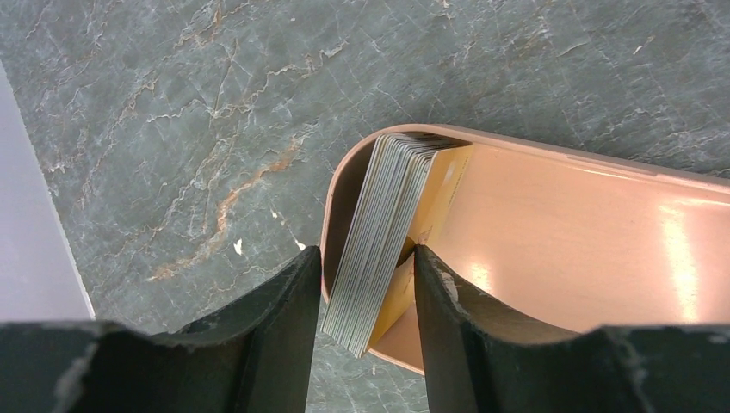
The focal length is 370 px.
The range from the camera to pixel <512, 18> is 6.0 inches.
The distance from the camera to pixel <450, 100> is 6.7 inches.
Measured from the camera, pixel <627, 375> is 1.2 inches away.
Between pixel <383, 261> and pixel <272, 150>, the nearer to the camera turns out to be pixel <383, 261>.
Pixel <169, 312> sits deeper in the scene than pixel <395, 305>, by 4.8 inches.
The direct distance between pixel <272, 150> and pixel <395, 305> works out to 4.4 inches.
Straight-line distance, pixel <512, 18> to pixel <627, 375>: 6.2 inches.
